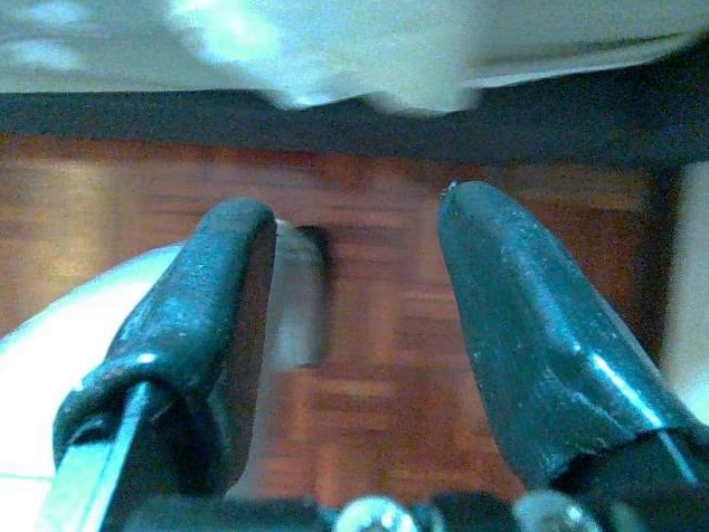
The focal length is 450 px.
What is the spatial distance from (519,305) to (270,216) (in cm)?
5.0

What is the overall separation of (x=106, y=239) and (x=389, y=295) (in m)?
0.431

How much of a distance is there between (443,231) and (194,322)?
5.9cm

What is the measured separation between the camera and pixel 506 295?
66 millimetres

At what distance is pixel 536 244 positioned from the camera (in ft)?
0.220

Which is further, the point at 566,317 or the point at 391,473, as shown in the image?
the point at 391,473

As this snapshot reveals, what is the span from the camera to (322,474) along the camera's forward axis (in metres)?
0.735

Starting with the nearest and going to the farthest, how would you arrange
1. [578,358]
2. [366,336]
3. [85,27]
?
[578,358] → [85,27] → [366,336]

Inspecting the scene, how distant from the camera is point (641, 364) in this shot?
2.19 inches

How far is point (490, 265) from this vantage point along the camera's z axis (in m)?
0.071

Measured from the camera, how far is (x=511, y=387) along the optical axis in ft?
0.213

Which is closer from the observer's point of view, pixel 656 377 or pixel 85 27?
pixel 656 377

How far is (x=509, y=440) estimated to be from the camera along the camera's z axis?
66 mm

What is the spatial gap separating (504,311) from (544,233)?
0.015 metres

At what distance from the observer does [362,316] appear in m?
0.692

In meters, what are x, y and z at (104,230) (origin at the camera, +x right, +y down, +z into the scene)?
(-0.372, -0.052, 0.665)

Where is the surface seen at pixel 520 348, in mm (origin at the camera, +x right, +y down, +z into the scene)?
(23, 11, 62)

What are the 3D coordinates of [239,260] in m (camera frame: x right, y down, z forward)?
(-0.017, -0.001, 0.068)

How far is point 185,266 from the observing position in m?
0.065

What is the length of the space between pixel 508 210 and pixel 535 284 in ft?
0.063

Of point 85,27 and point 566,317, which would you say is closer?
point 566,317

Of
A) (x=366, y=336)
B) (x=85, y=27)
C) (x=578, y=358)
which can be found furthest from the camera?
(x=366, y=336)

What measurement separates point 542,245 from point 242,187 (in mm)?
631
